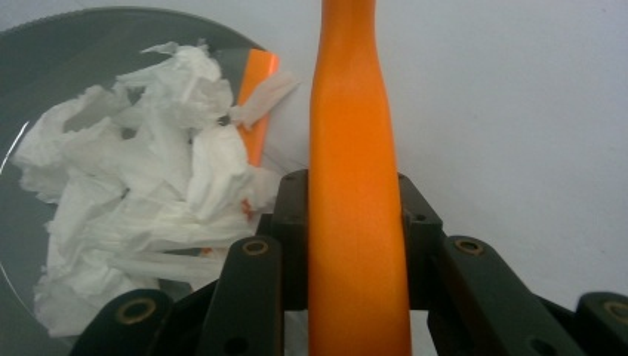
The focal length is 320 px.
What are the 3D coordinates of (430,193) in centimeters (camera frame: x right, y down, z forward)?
(5.6, 0.7, 15.3)

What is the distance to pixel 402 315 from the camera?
0.071m

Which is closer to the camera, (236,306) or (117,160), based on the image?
(236,306)

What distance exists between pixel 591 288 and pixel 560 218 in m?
0.030

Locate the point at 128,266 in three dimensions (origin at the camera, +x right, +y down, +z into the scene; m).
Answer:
(-0.072, 0.034, 0.124)

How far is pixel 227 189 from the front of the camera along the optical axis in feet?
0.458

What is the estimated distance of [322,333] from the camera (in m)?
0.071

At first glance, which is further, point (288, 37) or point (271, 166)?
point (288, 37)

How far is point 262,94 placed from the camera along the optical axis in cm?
17.7

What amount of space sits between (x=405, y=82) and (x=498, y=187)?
73 millimetres

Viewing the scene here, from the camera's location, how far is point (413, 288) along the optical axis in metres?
0.080

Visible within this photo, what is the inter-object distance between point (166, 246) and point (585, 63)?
23.6 centimetres

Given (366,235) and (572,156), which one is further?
(572,156)

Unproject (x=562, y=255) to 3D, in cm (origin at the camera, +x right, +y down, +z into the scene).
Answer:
(10.8, 3.3, 13.8)

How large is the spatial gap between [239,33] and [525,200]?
0.183 m

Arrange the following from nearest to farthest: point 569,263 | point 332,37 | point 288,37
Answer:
point 332,37, point 569,263, point 288,37

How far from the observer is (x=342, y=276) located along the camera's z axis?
0.242ft

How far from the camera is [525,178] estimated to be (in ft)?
0.503

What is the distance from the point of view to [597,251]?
0.138m

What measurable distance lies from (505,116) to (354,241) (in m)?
0.137

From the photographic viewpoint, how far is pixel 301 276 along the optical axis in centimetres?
8.0

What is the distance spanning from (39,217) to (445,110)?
21.1cm

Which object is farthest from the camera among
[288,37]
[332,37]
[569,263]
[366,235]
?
[288,37]
